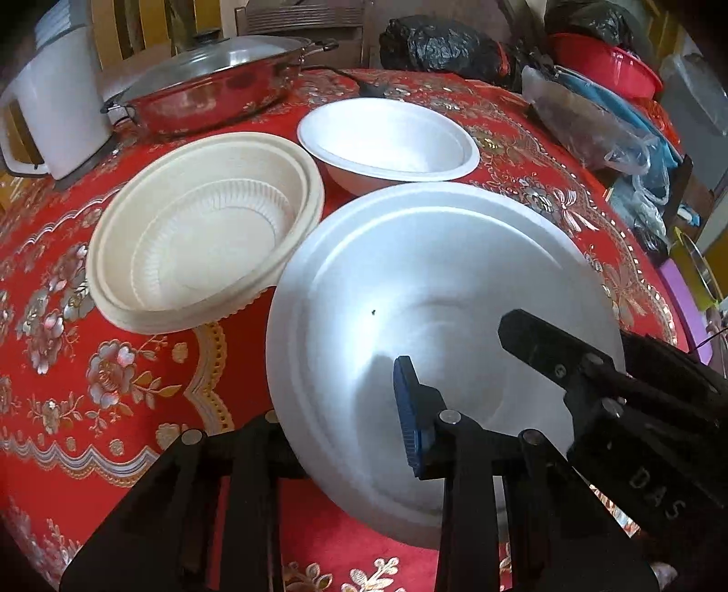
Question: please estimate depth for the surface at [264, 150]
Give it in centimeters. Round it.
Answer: Its depth is about 16 centimeters.

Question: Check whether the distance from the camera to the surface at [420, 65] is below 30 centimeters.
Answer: no

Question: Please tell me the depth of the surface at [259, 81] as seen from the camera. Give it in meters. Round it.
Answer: Approximately 0.22 meters.

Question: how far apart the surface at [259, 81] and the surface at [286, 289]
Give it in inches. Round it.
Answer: Around 11 inches.

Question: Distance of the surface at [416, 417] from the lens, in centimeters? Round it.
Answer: Around 8 centimeters.

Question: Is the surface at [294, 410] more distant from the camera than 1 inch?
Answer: yes

